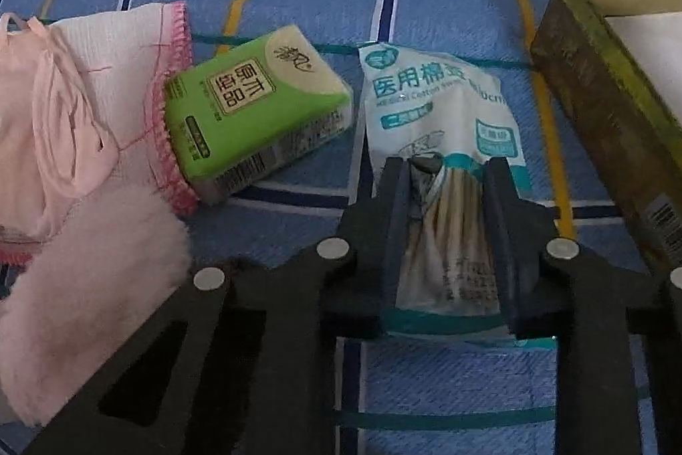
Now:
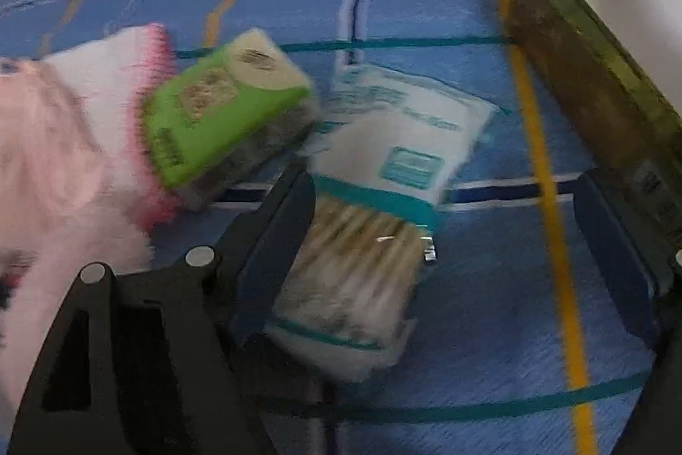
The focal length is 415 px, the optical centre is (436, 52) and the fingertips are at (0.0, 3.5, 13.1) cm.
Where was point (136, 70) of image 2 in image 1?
[159, 50]
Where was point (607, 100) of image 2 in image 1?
[634, 137]
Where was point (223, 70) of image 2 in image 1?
[258, 64]
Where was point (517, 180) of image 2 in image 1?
[540, 203]
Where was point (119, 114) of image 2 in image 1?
[135, 94]
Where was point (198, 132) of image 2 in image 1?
[229, 126]
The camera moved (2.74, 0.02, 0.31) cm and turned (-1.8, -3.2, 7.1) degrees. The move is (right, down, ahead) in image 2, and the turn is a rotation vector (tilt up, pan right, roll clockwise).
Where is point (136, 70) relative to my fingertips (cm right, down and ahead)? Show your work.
In image 1: (159, 50)
Lens distortion: too large to triangulate
Estimated depth ≈ 15.8 cm
Right of the camera ≈ -14.2 cm
Down from the camera ≈ 0.8 cm
Offset = (right, down, depth) - fingertips = (-14.2, 0.8, 15.8) - (0.0, 3.5, 13.1) = (-14.2, -2.7, 2.7) cm
Between the fingers? no
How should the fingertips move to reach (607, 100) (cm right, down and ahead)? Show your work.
In image 1: (634, 137)
Lens distortion: too large to triangulate
Estimated depth ≈ 14.2 cm
Right of the camera ≈ 6.3 cm
Down from the camera ≈ 1.7 cm
Offset = (right, down, depth) - fingertips = (6.3, 1.7, 14.2) - (0.0, 3.5, 13.1) = (6.3, -1.8, 1.1) cm
Between the fingers? no
